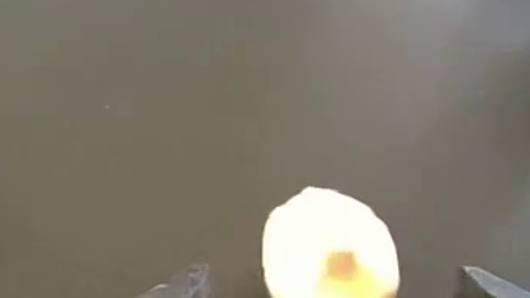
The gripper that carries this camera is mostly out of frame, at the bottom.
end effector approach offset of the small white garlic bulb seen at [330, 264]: 21 millimetres
